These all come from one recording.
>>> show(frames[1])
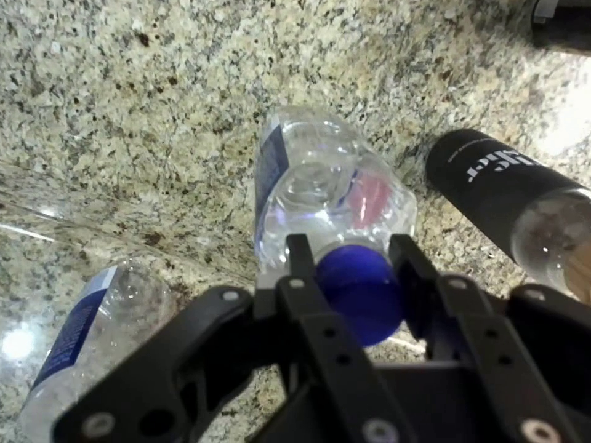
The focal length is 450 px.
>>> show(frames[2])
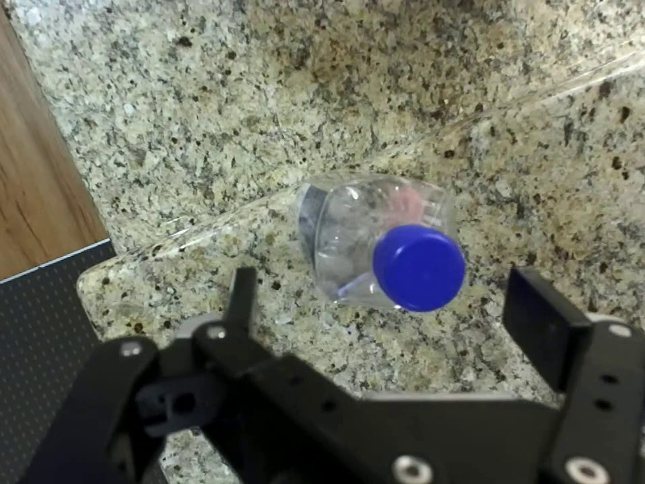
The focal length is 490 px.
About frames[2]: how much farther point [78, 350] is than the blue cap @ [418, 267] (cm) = 111.7
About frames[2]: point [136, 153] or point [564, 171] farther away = point [136, 153]
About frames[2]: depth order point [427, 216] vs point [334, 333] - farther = point [334, 333]
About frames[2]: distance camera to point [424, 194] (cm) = 21.9
